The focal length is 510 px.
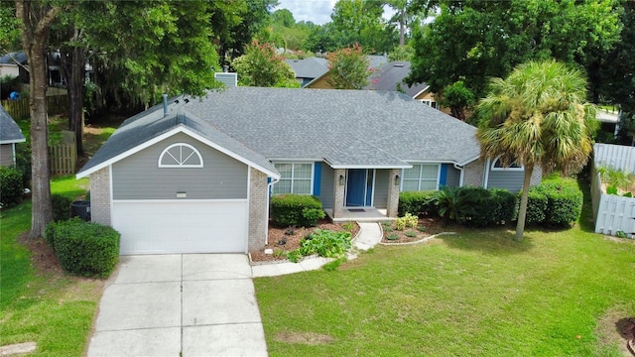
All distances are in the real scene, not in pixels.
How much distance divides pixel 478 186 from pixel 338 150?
19.7 ft

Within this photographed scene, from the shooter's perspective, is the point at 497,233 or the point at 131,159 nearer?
the point at 131,159

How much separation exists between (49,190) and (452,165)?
15186mm

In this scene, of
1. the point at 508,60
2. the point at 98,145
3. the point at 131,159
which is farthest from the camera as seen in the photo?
the point at 98,145

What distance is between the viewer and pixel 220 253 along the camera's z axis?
1648cm

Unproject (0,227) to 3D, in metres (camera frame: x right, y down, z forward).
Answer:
(-10.96, 1.70, 17.69)

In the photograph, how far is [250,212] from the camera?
53.6ft

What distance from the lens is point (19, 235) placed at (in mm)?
16828

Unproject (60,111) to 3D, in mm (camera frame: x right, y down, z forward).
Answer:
(-19304, -5021, 38344)

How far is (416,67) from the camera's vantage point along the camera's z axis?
3203 cm

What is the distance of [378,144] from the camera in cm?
2181

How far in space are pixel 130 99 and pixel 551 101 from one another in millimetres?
32325

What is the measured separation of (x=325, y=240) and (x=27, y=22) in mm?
11071

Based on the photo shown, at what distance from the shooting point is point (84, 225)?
14562 millimetres

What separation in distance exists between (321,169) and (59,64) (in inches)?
852

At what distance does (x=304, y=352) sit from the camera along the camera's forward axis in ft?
35.5

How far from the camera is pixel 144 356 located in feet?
34.6

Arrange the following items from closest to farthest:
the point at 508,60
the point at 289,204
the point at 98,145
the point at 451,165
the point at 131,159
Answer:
the point at 131,159, the point at 289,204, the point at 451,165, the point at 508,60, the point at 98,145

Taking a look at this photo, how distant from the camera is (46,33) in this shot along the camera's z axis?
49.7 ft

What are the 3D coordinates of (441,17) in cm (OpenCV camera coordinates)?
(693, -904, 2869)

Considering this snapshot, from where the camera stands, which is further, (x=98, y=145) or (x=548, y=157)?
(x=98, y=145)

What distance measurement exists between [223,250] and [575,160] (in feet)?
39.3

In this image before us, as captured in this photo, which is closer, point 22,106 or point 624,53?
point 624,53
